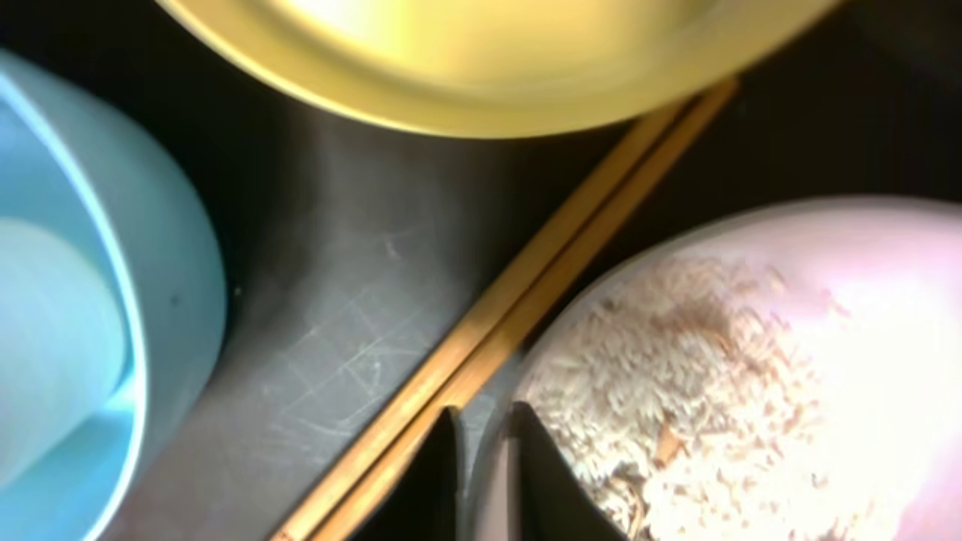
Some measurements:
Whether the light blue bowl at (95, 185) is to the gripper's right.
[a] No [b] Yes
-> [a] No
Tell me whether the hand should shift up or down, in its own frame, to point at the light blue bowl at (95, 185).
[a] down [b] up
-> [b] up
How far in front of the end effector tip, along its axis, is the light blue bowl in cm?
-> 0.8 centimetres.
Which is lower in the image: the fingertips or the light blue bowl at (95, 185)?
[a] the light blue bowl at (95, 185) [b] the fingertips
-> [b] the fingertips
